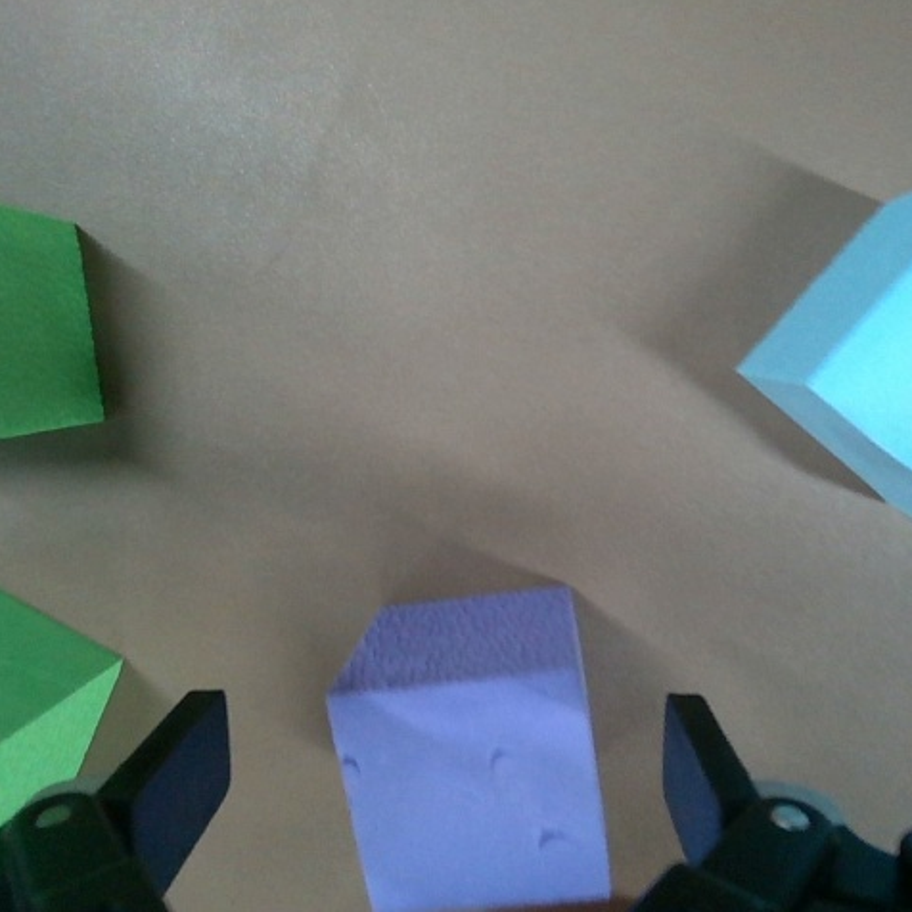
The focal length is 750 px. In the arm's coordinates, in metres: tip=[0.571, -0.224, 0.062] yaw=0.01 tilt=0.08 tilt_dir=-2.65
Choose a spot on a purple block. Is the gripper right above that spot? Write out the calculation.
Purple block: at (474, 750)
Spot straight below the gripper: (450, 726)
Offset right in the picture ~ 0.005 m
Offset up in the picture ~ -0.005 m
Picture right, in the arm's axes = (cos(yaw), sin(yaw)) = (cos(0.01), sin(0.01)) = (1.000, 0.010)
Picture up, in the arm's axes = (-sin(yaw), cos(yaw)) = (-0.010, 1.000)
Move = offset right * picture right + offset up * picture up = 0.005 * (1.000, 0.010) + (-0.005) * (-0.010, 1.000) = (0.005, -0.005) m
Target = tip + move = (0.571, -0.224) + (0.005, -0.005) = (0.576, -0.229) m
Length of the move = sqrt(0.005**2 + (-0.005)**2) = 0.007 m
Lined up (within 0.02 m)? 0.007 < 0.02, so yes
